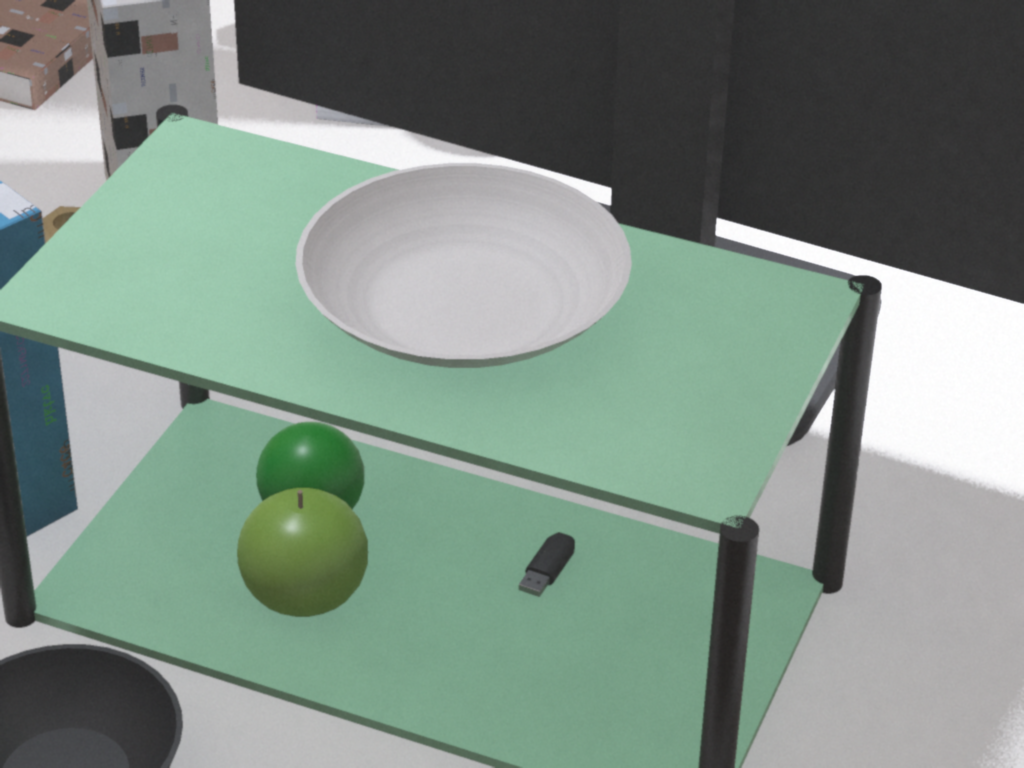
Prompt: How far is the ball near column 311, row 462 from me, looking through this camera?
1: 2.6 m
2: 1.3 m
Response: 2

Prompt: Find the distance between point column 728, row 63 and the camera.
1: 2.8 m
2: 0.7 m
3: 1.4 m
Response: 3

Prompt: Please report the distance between the lens and the bowl near column 463, row 263.
1: 0.6 m
2: 0.3 m
3: 1.2 m
4: 0.2 m
Response: 3

Prompt: Give me the range from the camera to point column 223, row 673.
1: 1.2 m
2: 0.7 m
Response: 1

